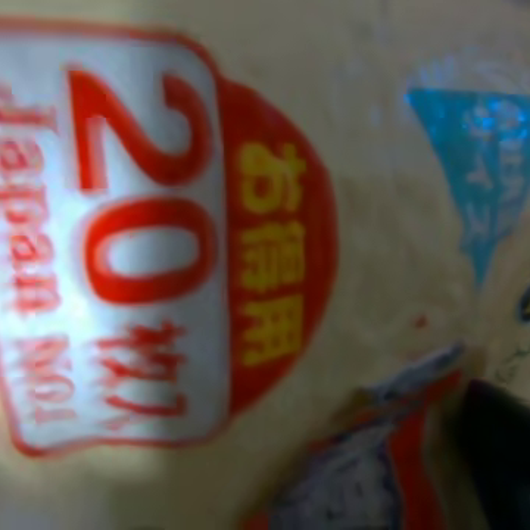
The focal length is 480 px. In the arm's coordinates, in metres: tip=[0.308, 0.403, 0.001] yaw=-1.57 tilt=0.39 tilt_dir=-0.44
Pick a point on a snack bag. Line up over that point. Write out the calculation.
Snack bag: at (164, 265)
Going straight down, the gripper lands at: (218, 438)
Gap right in the image: about -0.011 m
Gap up in the image: about 0.036 m
Image right, in the arm's axes = (cos(yaw), sin(yaw)) = (cos(-1.57), sin(-1.57)) = (0.001, -1.000)
Image up, in the arm's axes = (-sin(yaw), cos(yaw)) = (1.000, 0.001)
Move = gap right * image right + gap up * image up = -0.011 * (0.001, -1.000) + 0.036 * (1.000, 0.001) = (0.036, 0.011) m
New position = tip + move = (0.308, 0.403) + (0.036, 0.011) = (0.344, 0.414) m
Distance to move = sqrt(0.036^2 + 0.011^2) = 0.038 m
Lined up to begin with (within 0.02 m)? 0.038 >= 0.02, so no
